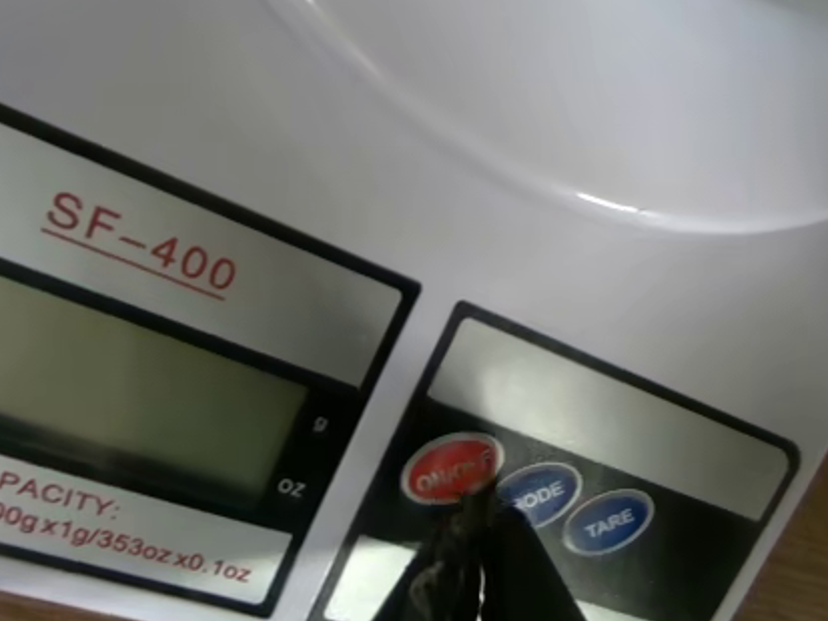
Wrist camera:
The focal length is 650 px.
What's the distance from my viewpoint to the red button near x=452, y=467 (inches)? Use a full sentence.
The red button near x=452, y=467 is at a depth of 3.9 in.
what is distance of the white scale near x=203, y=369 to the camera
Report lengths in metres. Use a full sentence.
In camera coordinates, the white scale near x=203, y=369 has a depth of 0.087 m.
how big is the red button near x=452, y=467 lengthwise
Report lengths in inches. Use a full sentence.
The maximum extent of the red button near x=452, y=467 is roughly 0.6 in.
